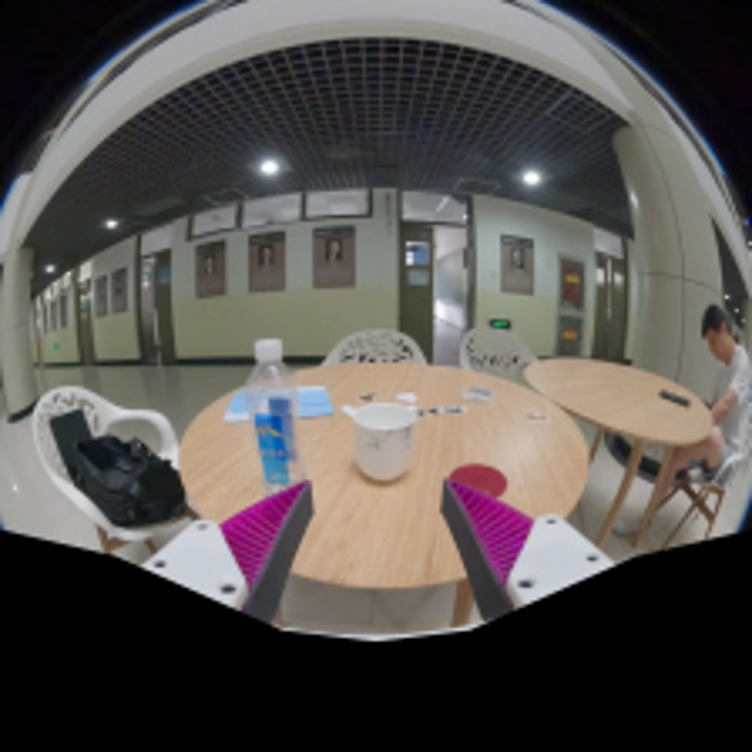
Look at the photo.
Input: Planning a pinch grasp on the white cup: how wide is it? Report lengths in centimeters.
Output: 7.5 centimetres.
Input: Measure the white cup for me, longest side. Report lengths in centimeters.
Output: 11.8 centimetres.
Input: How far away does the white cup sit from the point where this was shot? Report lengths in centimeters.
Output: 39.3 centimetres.
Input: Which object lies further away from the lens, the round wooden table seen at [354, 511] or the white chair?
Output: The white chair.
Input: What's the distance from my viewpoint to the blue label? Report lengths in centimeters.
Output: 32.0 centimetres.
